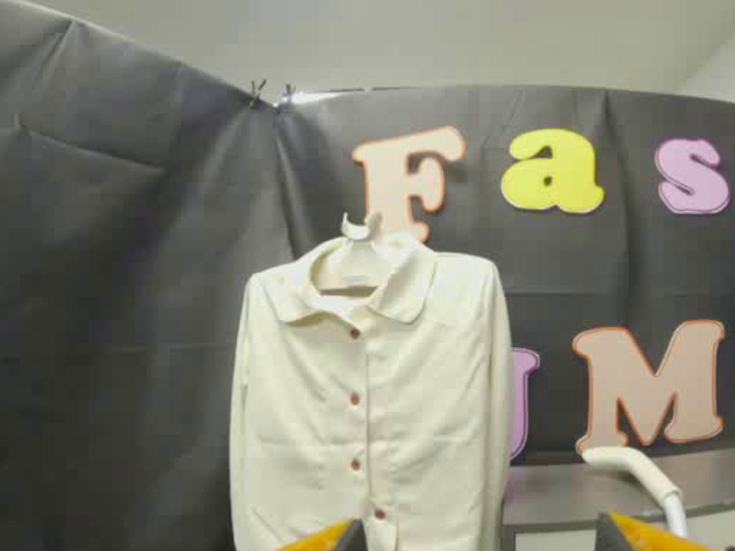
For this photo, is the grey cabinet @ 711,478 or pixel 708,10 closer to the camera? Use a full sentence.
Answer: Between pixel 708,10 and the grey cabinet @ 711,478, the nearer to the camera turns out to be the grey cabinet @ 711,478.
Please tell me the depth of pixel 696,455 as seen from the camera. Use a full sentence.
Answer: From where the picture was taken, pixel 696,455 is about 600 millimetres away.
is the camera less than 260 millimetres away from the cream button-up shirt @ 372,422
Answer: no
